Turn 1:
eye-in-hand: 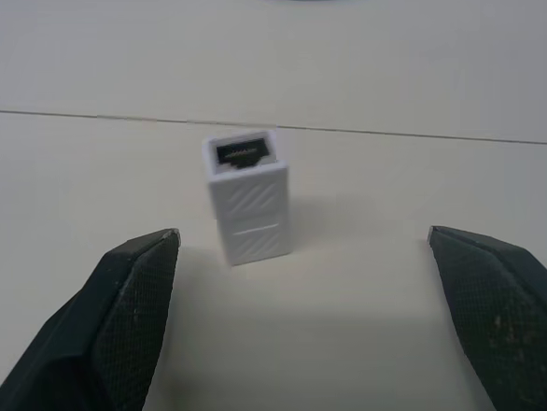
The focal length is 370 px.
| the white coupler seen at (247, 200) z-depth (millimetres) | 97 |
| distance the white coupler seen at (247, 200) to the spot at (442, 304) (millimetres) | 61 |
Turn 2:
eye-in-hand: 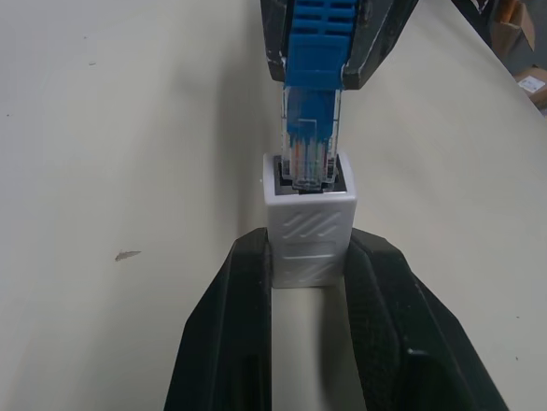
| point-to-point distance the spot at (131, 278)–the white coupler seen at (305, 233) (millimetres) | 53 |
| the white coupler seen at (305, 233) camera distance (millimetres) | 85 |
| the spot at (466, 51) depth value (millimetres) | 205 |
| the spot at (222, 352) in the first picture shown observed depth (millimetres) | 94 |
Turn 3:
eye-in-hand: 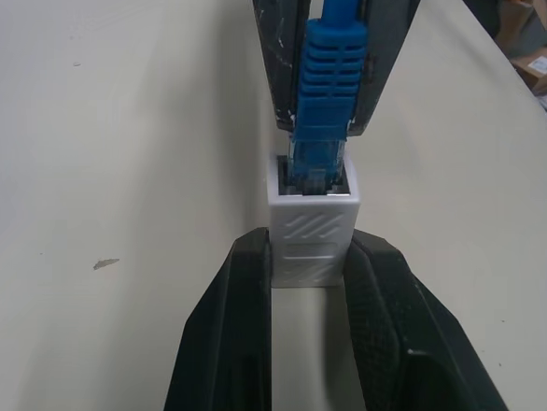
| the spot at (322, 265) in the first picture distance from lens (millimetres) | 112 |
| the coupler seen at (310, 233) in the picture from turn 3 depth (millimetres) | 85 |
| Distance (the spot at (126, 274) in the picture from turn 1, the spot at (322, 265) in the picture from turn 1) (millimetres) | 60 |
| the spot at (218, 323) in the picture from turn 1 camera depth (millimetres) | 100 |
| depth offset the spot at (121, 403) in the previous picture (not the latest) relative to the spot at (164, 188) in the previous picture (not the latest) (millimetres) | -42 |
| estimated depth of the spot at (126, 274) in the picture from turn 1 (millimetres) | 69 |
